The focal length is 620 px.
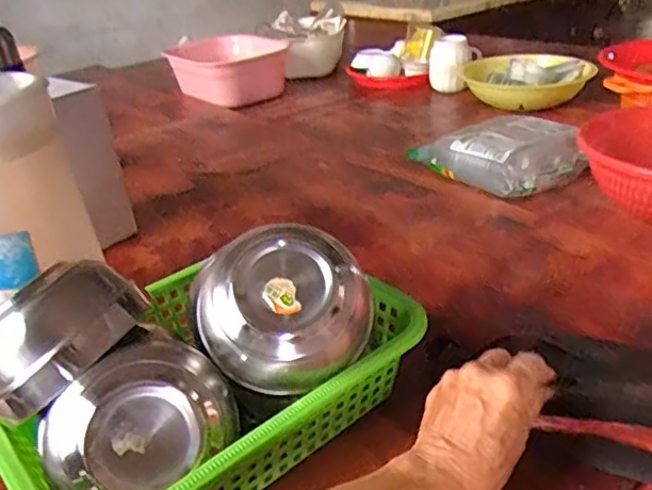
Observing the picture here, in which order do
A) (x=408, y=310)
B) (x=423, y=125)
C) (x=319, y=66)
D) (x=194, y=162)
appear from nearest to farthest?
(x=408, y=310), (x=194, y=162), (x=423, y=125), (x=319, y=66)

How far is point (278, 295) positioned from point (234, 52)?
1.271 metres

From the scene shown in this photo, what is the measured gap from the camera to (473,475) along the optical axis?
0.364 metres

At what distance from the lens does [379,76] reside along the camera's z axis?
1.470 metres

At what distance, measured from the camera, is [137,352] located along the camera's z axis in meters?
0.401

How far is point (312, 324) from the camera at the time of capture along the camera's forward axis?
1.322 feet

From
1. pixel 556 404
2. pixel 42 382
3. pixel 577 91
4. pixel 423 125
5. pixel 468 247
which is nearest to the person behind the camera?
pixel 42 382

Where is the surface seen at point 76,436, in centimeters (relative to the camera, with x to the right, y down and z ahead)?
(-15.4, 11.8, 38.1)

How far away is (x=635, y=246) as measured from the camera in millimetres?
708

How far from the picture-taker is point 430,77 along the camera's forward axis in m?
1.392

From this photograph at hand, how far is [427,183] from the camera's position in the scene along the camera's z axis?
2.957 feet

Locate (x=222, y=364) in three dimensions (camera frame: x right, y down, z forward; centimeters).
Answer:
(-7.4, 8.6, 44.1)

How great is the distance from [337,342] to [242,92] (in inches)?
44.73

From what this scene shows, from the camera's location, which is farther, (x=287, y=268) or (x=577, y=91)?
(x=577, y=91)

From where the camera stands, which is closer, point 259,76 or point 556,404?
point 556,404

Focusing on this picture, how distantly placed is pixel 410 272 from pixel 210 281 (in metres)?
0.310

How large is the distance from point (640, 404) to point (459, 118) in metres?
0.982

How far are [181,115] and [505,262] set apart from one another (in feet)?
3.030

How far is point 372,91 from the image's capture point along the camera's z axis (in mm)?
1478

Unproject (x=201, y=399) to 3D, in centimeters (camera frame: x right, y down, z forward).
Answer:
(-8.4, 10.5, 41.7)

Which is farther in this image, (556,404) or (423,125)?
(423,125)

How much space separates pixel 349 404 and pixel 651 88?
0.848m

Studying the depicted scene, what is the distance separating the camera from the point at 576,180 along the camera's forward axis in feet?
2.912
